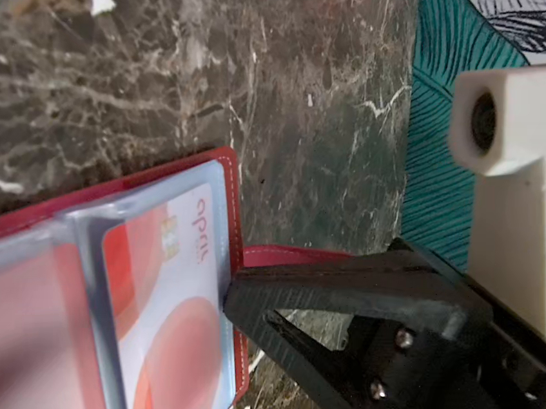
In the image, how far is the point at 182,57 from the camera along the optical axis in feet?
0.475

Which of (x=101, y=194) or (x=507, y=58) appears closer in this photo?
(x=101, y=194)

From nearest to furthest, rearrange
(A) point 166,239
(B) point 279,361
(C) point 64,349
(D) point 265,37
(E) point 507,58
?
(C) point 64,349 → (A) point 166,239 → (B) point 279,361 → (D) point 265,37 → (E) point 507,58

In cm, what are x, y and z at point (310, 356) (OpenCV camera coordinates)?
(1.4, 5.6, 16.5)

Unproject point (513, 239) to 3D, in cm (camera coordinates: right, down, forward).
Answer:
(8.5, 1.2, 16.0)

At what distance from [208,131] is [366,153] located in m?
0.230

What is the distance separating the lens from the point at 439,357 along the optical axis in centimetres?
14.9

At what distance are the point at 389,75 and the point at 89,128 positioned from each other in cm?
35.1

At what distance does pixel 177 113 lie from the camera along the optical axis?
0.144m

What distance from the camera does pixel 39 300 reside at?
89mm

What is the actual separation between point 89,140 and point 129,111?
0.67 inches

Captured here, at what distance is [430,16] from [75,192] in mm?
577

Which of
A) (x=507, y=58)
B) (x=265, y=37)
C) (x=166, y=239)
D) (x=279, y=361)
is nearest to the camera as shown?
(x=166, y=239)

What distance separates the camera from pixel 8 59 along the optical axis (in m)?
0.092

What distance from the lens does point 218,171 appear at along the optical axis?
15.5cm

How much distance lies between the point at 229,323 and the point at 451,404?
83 millimetres

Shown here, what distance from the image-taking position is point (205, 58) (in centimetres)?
15.7

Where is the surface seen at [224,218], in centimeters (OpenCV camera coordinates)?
(-1.9, 0.5, 16.0)

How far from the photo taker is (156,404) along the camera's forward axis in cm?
12.7

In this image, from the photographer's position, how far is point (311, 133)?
0.253m

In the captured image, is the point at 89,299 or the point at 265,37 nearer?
the point at 89,299

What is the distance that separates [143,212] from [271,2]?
0.395 feet

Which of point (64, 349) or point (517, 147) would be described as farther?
point (517, 147)
